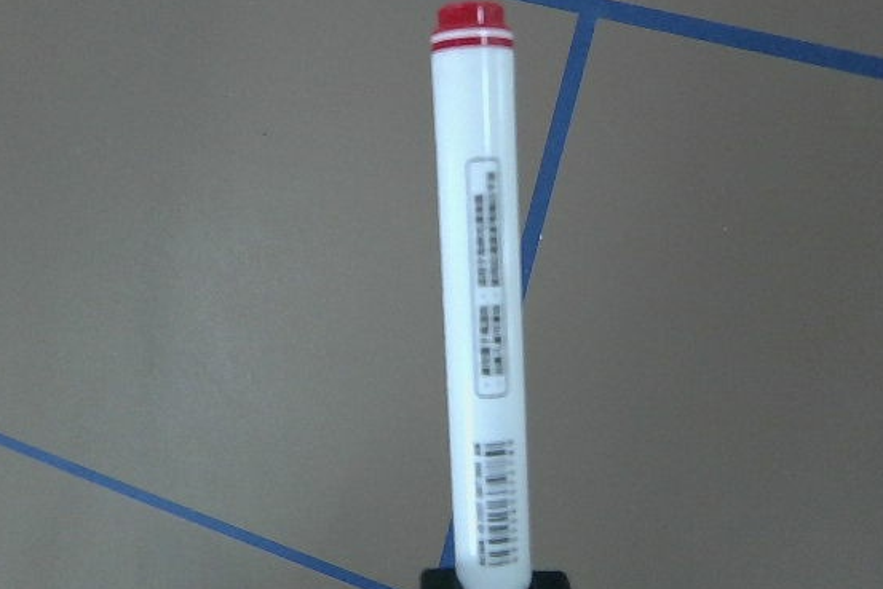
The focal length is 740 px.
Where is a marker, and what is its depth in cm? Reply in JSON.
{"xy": [470, 59], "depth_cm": 12.5}
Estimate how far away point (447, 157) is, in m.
0.13
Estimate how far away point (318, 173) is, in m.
0.45
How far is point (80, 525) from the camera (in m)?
0.56
